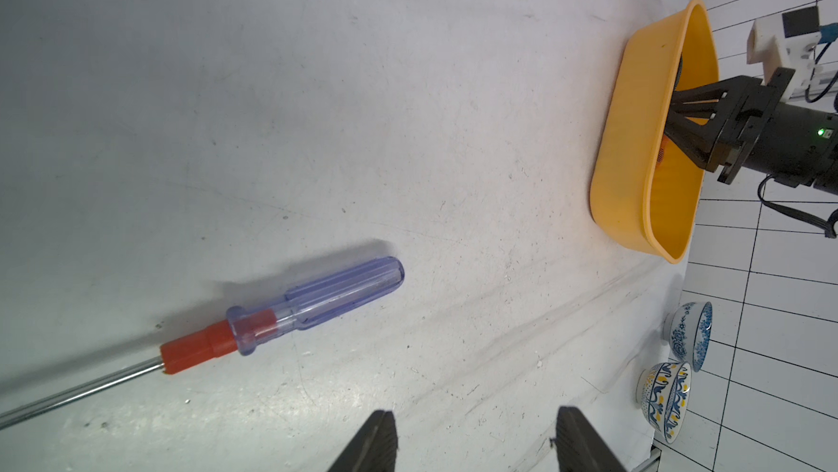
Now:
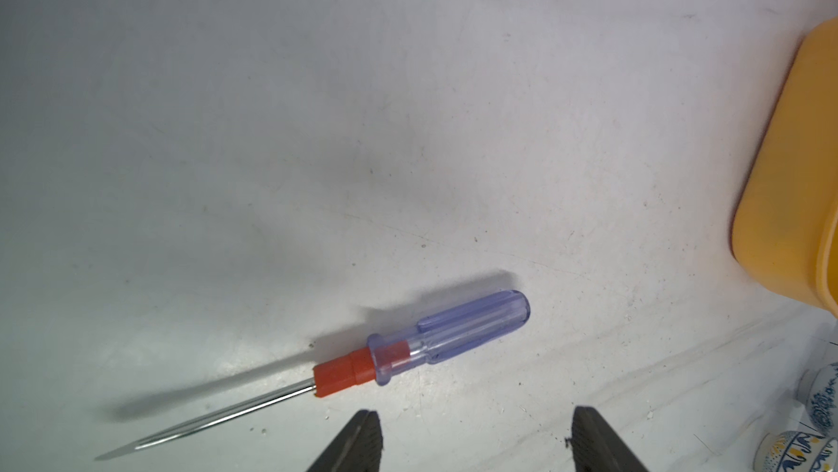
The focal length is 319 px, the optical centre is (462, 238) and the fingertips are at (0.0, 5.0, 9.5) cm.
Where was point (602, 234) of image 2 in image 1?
[473, 203]
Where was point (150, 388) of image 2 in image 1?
out of view
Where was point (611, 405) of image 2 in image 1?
[502, 358]
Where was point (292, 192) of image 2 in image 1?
[116, 163]
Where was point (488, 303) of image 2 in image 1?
[362, 269]
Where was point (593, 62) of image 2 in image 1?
[445, 49]
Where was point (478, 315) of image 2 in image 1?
[351, 281]
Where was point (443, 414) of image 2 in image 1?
[328, 384]
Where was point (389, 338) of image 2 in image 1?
[252, 309]
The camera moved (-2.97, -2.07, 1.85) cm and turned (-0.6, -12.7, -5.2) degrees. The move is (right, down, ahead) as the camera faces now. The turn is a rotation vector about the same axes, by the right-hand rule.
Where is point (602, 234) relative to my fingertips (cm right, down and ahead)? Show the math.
In image 1: (473, 203)
Lens distortion: small
With the camera's turn undone = (473, 203) rotated by (0.6, 12.7, 5.2) degrees = (549, 203)
Shift in x = 549 - 602 = -53 px
Pixels from centre = 549 - 462 = 87 px
Depth = (focal length * move right - pixels from centre * move ahead) / shift = (319 * (-2.97) - 87 * 1.85) / (-53) = (-947.43 - 160.95) / (-53) = -1108.38 / (-53) = 20.9 cm
Right of the camera = (x - centre x) * depth / focal length = (602 - 462) * 20.9 / 319 = 9.2 cm
Down from the camera = (y - centre y) * depth / focal length = (234 - 238) * 20.9 / 319 = -0.3 cm
From the fingertips = (right, down, depth) - fingertips = (9.2, -0.3, 20.9) - (0.0, 5.0, 9.5) = (9.2, -5.3, 11.4) cm
If I closed now, would that point be between the fingertips? no
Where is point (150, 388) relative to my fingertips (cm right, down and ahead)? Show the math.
In image 1: out of view, so can't triangulate
Depth ~ 11.0 cm
Right of the camera ~ -10.8 cm
Down from the camera ~ 4.8 cm
From the fingertips = (right, down, depth) - fingertips = (-10.8, 4.8, 11.0) - (0.0, 5.0, 9.5) = (-10.8, -0.2, 1.5) cm
If I closed now, would that point be between the fingertips? no
